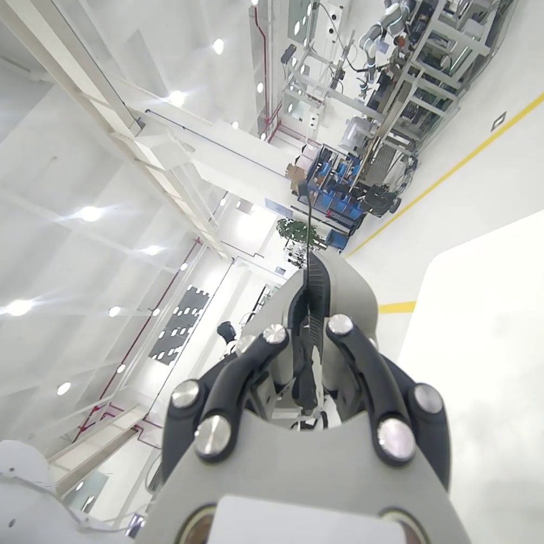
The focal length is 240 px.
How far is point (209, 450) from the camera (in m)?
0.056
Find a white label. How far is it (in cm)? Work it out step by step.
Position in the image: (253, 534)
Edges: (210, 532), (403, 532)
Size in the image = 403 − 210 = 193 px
Real size ≈ 3.6 cm
Depth = focal length × real size ÷ size in the image = 240 × 3.6 ÷ 193 = 4.5 cm
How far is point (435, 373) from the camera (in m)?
0.466
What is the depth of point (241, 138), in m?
4.997
